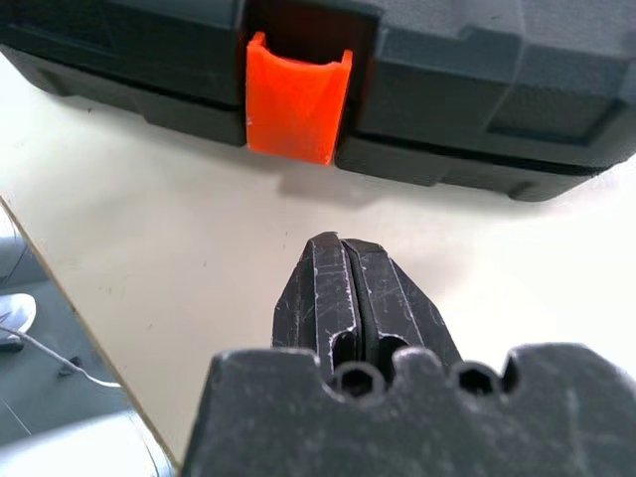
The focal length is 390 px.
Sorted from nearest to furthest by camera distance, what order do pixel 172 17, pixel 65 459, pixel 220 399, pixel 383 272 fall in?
pixel 220 399
pixel 383 272
pixel 172 17
pixel 65 459

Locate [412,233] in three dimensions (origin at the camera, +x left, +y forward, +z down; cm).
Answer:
(-3.6, 14.9, 0.0)

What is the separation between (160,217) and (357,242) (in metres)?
0.087

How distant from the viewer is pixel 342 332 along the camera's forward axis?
61 mm

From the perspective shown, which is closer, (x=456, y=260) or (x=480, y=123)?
(x=480, y=123)

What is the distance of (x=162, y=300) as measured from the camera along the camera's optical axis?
13.3 centimetres

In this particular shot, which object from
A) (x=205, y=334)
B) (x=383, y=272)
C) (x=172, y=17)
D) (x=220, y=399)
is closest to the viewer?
(x=220, y=399)

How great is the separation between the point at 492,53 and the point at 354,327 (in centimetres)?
8.8

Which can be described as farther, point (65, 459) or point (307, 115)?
point (65, 459)

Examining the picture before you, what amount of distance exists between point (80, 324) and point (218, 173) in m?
0.070

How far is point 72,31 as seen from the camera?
0.116 metres

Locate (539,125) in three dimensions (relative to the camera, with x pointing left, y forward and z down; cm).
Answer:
(-6.6, 11.8, -3.2)

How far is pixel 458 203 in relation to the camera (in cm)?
15.7

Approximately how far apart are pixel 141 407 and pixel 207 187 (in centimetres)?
7.7

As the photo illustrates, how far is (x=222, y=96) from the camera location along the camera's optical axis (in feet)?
0.407

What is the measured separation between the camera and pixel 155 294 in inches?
5.26

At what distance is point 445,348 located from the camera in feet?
0.201

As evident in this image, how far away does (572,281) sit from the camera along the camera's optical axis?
14.8 centimetres

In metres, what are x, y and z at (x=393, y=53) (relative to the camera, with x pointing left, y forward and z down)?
(-0.020, 0.105, -0.048)

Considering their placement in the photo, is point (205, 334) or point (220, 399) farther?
point (205, 334)

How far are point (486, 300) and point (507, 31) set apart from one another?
8.6 cm

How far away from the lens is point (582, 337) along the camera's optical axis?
0.140 metres

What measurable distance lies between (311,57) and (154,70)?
1.93 inches
